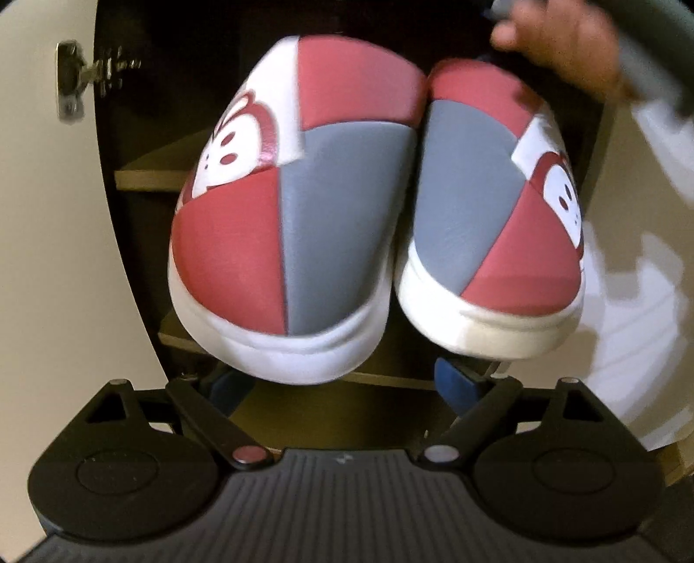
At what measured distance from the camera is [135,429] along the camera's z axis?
0.06 metres

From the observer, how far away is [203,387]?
0.319ft

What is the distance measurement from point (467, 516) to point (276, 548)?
32 mm

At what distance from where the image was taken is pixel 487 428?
2.65 inches

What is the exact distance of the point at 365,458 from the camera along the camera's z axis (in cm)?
6.0

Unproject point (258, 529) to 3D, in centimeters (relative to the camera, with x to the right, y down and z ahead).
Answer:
(-1.5, 4.1, 4.1)

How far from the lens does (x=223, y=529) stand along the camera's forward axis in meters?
0.04

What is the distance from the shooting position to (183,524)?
3.8 cm

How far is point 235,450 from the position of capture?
62 millimetres

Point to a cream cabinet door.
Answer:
(55, 260)

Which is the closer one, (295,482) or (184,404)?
(295,482)

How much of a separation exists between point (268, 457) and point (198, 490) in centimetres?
1.8

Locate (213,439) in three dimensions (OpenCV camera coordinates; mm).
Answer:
(-31, 37, 65)

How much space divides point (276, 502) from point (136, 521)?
0.03 metres

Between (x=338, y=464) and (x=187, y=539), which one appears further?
(x=338, y=464)

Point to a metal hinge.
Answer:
(72, 77)

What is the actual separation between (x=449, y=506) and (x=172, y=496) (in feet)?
0.17

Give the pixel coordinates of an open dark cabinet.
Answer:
(142, 77)

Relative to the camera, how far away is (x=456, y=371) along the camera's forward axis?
117 millimetres

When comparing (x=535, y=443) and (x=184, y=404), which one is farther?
(x=184, y=404)
